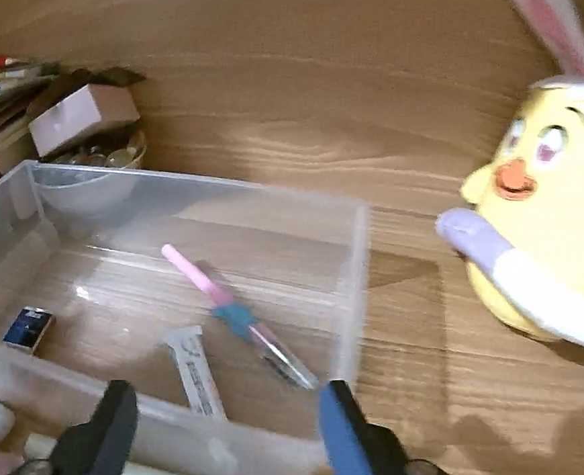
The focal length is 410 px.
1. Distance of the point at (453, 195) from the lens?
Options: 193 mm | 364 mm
364 mm
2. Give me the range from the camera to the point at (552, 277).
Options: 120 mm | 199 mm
199 mm
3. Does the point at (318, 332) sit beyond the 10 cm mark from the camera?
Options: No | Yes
Yes
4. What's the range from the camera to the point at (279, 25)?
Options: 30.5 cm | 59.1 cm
30.5 cm
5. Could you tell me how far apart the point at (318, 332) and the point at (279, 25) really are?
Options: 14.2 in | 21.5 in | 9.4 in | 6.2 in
9.4 in
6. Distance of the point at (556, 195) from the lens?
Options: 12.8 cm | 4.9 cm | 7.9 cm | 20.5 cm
20.5 cm
